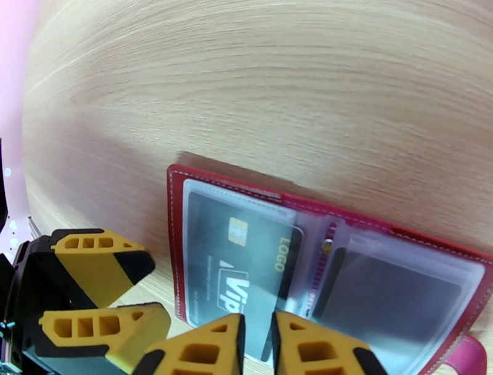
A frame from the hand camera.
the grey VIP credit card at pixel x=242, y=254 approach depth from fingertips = 1.0 in
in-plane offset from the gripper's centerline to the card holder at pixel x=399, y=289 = right 1.9 in, then up 0.7 in
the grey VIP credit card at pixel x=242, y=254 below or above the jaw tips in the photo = above
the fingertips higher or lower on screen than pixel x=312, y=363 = higher
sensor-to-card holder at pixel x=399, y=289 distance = 3.1 in
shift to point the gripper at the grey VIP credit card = left 0.3 in, then up 0.5 in
